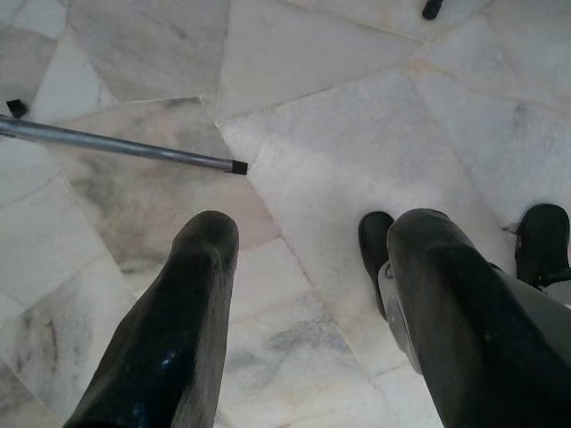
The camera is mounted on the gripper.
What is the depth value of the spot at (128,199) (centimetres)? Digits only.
63.3
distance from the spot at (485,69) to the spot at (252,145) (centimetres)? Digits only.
39.6
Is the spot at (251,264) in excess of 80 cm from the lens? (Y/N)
N
